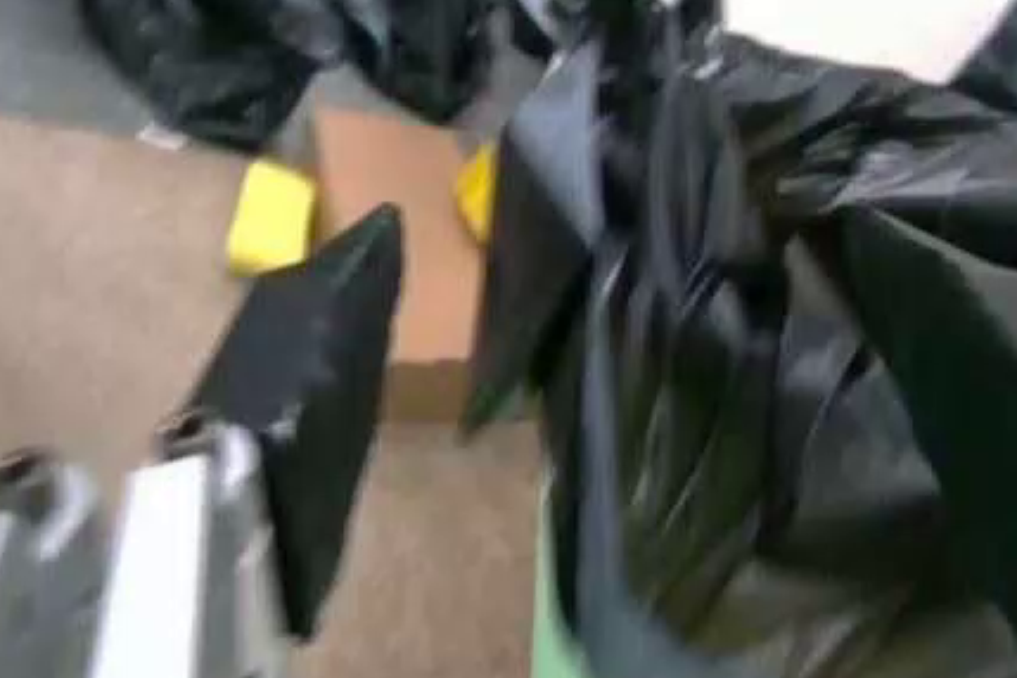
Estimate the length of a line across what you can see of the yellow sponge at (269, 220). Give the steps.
True size ≈ 6.7 cm
Opposite edges: (236, 212), (309, 231)
Apparent size = sqrt((309 - 236)^2 + (231 - 212)^2) = 75 px
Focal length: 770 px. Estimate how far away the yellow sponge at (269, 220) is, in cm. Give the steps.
Depth = focal length * true size / apparent size = 770 * 6.7 / 75 = 68.8 cm
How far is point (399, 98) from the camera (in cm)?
102.3
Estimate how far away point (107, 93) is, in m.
0.766
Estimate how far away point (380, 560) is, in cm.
61.6
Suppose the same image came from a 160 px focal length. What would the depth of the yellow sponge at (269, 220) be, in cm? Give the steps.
Depth = focal length * true size / apparent size = 160 * 6.7 / 75 = 14.3 cm
